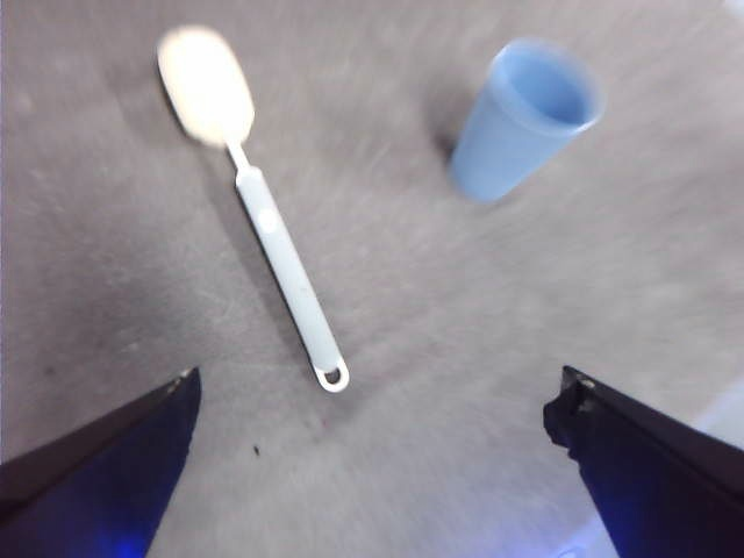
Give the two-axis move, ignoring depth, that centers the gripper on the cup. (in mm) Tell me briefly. Roughly 123 mm to the right and 59 mm up.
